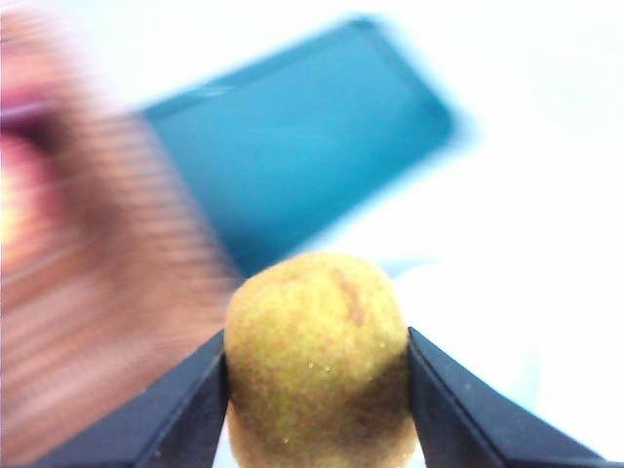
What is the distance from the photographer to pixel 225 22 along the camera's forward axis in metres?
0.38

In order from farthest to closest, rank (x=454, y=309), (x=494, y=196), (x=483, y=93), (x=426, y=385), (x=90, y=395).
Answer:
(x=483, y=93), (x=494, y=196), (x=454, y=309), (x=90, y=395), (x=426, y=385)

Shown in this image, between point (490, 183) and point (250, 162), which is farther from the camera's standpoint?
point (490, 183)

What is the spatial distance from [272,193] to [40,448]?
0.689ft

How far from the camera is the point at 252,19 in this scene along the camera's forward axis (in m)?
0.39

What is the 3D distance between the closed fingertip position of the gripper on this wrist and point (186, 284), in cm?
14.8

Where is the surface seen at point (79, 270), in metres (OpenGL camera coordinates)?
(-0.152, -0.023, -0.282)

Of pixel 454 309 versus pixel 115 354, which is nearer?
pixel 115 354

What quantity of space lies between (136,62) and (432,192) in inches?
10.17

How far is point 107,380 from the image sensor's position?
0.861 ft

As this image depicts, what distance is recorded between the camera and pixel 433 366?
0.10 metres

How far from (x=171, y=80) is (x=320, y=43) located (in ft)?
0.44

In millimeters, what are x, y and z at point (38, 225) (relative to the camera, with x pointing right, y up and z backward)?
(-157, 5, -249)

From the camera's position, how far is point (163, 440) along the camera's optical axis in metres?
0.08

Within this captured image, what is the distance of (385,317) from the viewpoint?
0.349 ft

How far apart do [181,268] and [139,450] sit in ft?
0.61

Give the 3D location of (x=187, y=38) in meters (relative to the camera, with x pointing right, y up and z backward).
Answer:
(-0.109, 0.163, -0.369)

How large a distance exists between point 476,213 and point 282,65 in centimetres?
20.5

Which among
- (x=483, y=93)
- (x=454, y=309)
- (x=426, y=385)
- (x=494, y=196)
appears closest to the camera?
(x=426, y=385)

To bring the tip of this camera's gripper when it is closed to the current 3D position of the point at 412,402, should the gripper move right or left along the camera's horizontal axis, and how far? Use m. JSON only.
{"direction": "right", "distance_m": 0.022}

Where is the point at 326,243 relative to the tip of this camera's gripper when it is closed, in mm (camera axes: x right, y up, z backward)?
(4, 23, -206)

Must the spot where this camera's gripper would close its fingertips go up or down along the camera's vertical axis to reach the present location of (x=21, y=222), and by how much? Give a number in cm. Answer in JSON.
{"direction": "up", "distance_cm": 3.6}

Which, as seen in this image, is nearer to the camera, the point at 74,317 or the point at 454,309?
the point at 74,317

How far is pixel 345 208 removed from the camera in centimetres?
34.3

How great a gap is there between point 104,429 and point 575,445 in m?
0.08

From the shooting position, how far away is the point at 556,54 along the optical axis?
454mm

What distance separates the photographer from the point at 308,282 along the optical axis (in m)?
0.11
